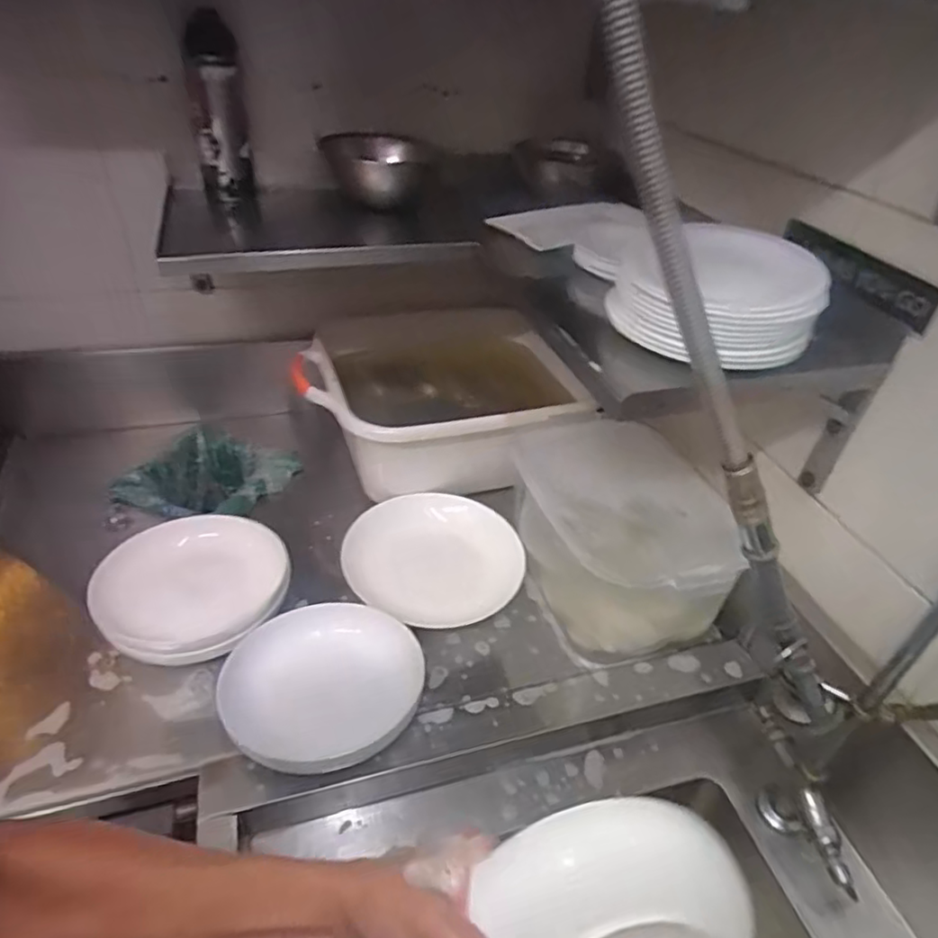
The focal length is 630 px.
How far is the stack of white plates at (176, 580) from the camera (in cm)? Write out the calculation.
Edge pixels: (87, 589), (288, 589)
Physical size ≈ 25.0 cm
Apparent size = 288 - 87 = 201 px
Depth = focal length * physical size / apparent size = 630 * 25.0 / 201 = 78.4 cm
